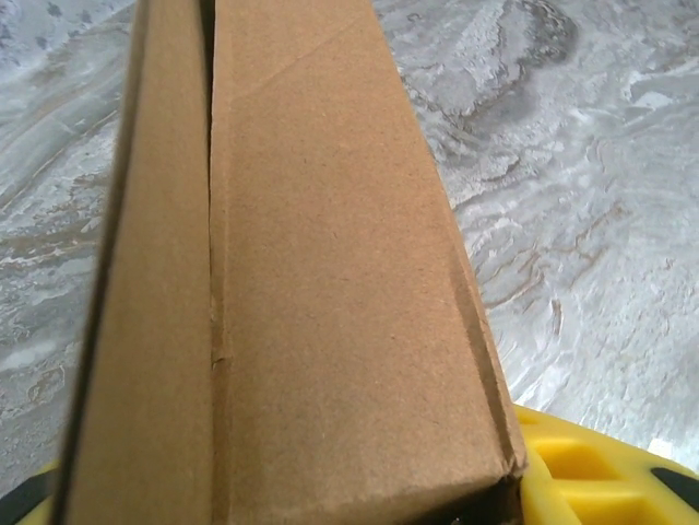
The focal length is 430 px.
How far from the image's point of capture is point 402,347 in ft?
0.222

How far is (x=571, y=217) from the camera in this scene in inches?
11.92

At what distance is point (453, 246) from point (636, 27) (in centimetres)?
48.5

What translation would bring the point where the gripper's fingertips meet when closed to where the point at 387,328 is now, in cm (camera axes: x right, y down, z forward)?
(0.4, -2.4, -2.4)

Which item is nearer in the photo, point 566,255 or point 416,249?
point 416,249

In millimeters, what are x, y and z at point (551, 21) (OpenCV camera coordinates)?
(197, -242, 426)

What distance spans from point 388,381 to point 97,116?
400mm

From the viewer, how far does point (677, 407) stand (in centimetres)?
23.5

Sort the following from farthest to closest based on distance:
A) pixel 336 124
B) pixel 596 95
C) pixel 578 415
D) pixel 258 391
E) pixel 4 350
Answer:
pixel 596 95
pixel 4 350
pixel 578 415
pixel 336 124
pixel 258 391

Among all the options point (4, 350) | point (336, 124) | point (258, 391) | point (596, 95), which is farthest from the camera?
point (596, 95)

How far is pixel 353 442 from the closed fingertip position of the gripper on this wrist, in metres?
0.035

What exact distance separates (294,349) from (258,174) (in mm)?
37

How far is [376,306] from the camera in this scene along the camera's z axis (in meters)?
0.071

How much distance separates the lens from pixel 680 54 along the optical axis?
0.396 metres

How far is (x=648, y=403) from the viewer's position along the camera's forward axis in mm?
237

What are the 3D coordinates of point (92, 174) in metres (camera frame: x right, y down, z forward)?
(-0.203, -0.069, 0.329)

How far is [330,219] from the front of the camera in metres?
0.080

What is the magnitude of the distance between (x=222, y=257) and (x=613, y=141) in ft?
1.194

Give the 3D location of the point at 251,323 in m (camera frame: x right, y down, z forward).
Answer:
(-0.016, 0.010, 0.068)

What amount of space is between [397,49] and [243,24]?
33.4 cm

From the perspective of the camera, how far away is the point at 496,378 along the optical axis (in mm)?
66

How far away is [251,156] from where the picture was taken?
0.086 metres

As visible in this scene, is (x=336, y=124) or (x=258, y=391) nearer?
(x=258, y=391)

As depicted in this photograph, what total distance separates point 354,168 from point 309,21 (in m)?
0.053

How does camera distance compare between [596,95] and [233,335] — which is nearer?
[233,335]

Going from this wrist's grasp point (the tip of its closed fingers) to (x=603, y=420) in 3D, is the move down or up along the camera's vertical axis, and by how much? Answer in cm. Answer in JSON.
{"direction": "down", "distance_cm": 5.1}

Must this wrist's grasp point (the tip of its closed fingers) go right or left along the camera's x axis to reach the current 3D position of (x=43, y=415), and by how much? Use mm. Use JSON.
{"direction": "left", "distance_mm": 176}
